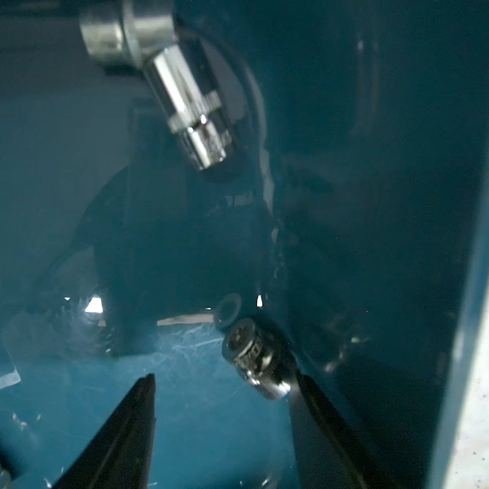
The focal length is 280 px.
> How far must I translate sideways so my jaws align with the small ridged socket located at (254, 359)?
That's 1.2 centimeters to the right.
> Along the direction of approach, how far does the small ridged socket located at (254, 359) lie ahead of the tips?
1.2 centimeters along the approach axis.
